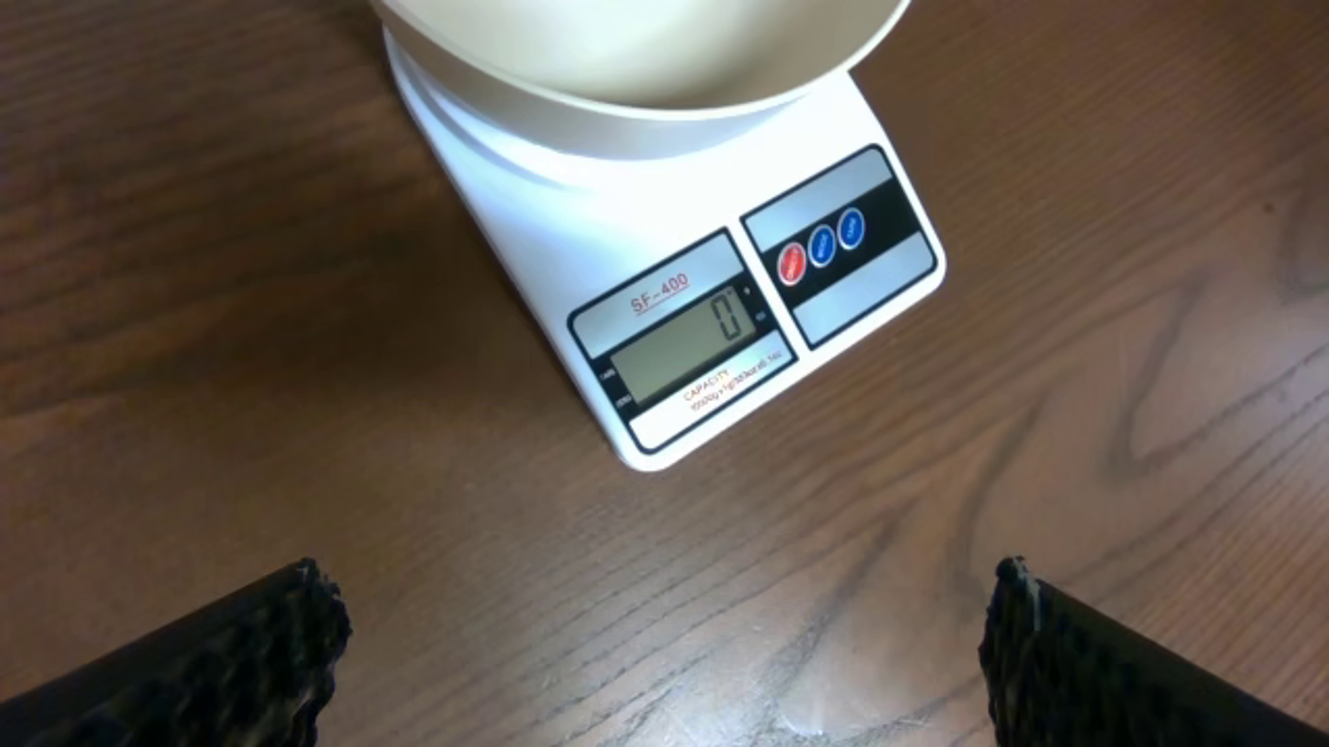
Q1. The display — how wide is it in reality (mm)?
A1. 18 mm

